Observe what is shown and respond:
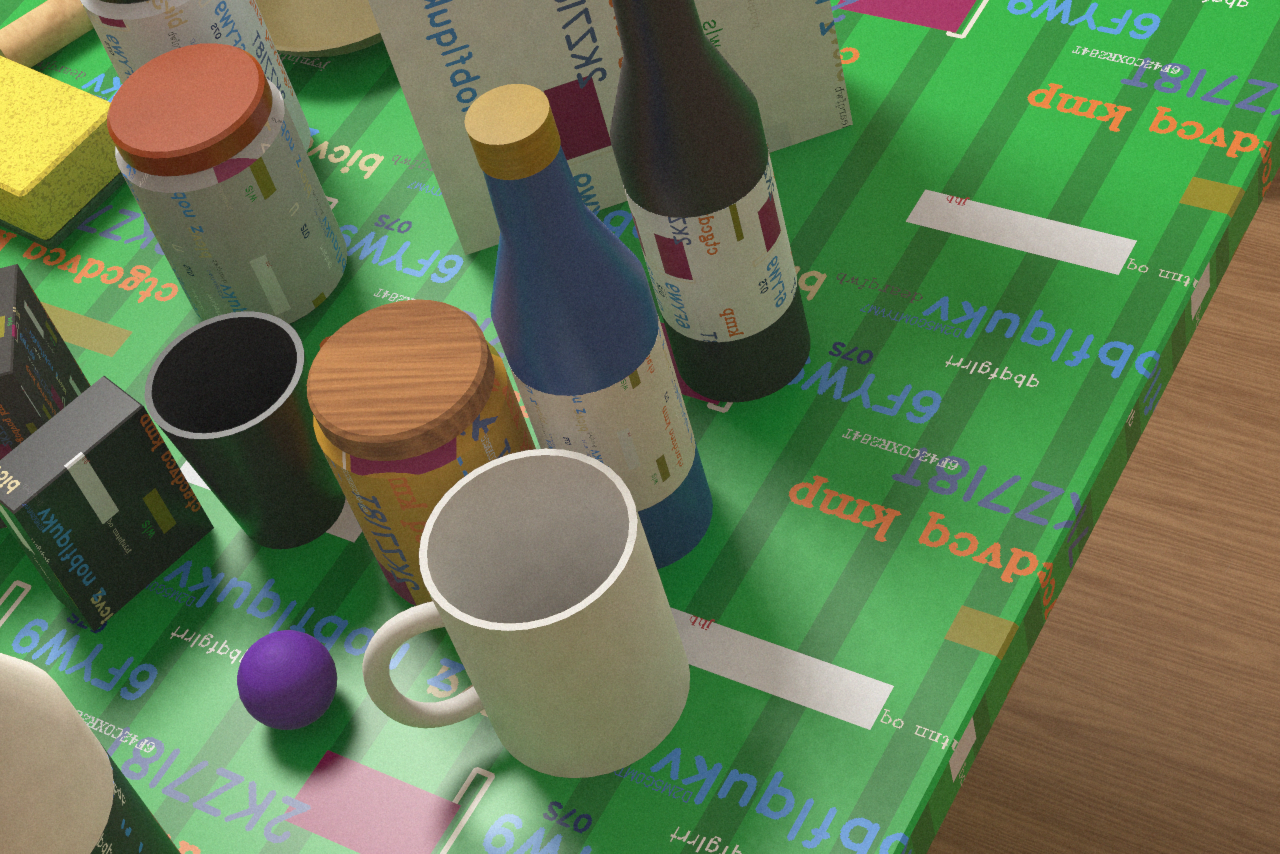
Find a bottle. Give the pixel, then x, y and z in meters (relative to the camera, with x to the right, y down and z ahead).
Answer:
(584, 324), at (-0.020, -0.037, 0.835)

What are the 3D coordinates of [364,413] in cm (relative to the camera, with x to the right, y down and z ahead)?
(-10.5, -0.5, 87.2)

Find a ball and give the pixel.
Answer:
(287, 680)

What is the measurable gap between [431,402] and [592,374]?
0.065m

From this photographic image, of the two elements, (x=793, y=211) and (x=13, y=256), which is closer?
(x=793, y=211)

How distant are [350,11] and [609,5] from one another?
0.258 meters

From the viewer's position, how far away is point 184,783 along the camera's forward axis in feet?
3.035

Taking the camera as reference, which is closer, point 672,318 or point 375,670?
point 375,670

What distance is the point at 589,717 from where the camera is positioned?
857 millimetres

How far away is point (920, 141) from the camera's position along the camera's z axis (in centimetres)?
107.0

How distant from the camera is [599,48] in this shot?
101.4cm

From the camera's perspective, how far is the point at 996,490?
3.066 feet

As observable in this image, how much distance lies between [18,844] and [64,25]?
643 mm

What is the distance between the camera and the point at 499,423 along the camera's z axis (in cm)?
88.6

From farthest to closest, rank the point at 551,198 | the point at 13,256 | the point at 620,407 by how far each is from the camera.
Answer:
the point at 13,256 > the point at 620,407 > the point at 551,198

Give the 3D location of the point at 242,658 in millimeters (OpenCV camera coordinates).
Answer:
(-159, 92, 918)

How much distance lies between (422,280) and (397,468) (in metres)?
0.222

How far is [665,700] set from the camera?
2.890ft

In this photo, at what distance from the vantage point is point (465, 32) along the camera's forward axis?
0.989 metres
